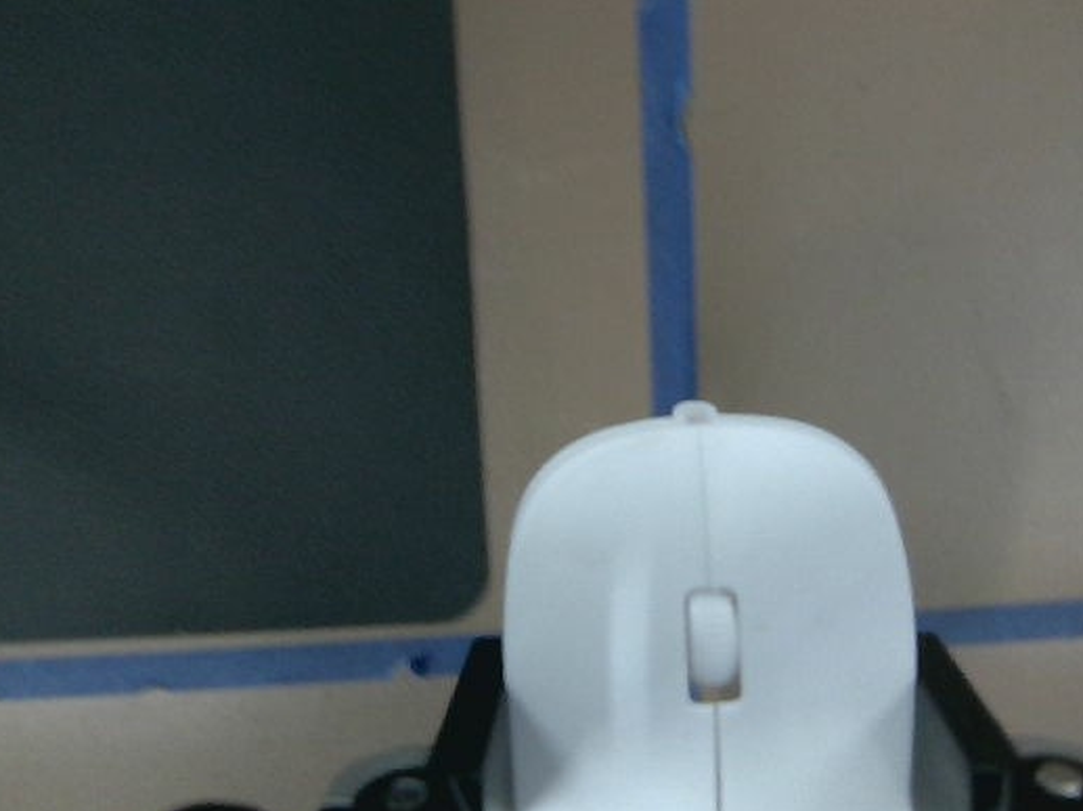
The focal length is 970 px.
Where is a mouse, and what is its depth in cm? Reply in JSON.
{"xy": [706, 638], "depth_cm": 12.9}
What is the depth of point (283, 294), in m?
0.193
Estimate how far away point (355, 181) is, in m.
0.189
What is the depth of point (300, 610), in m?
0.211
